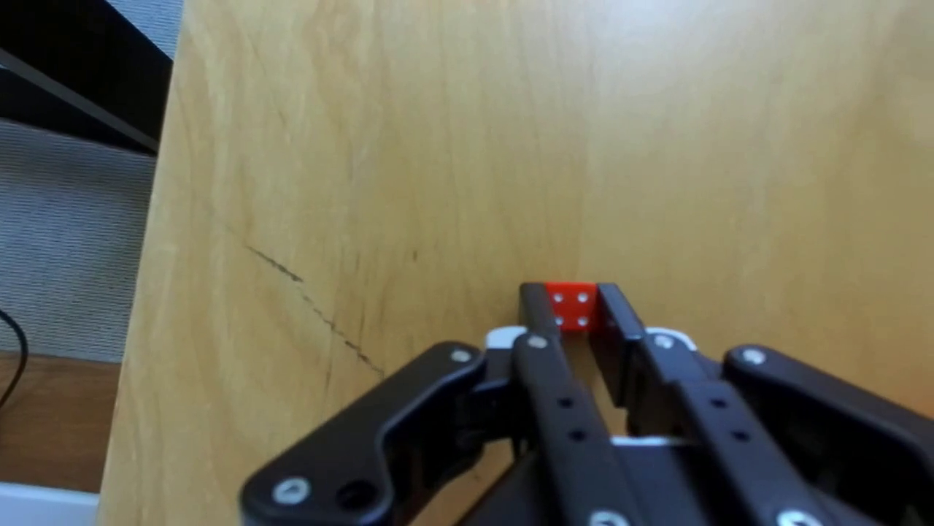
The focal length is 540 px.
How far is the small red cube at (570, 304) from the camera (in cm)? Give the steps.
Physical size ≈ 1.5 cm
Edges: (570, 282), (570, 331)
Size in the image = 331 - 282 = 49 px
Distance = focal length × physical size / size in the image = 540 × 1.5 / 49 = 16.5 cm
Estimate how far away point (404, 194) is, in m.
0.180
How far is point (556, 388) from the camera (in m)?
0.101
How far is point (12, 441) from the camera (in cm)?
93.8
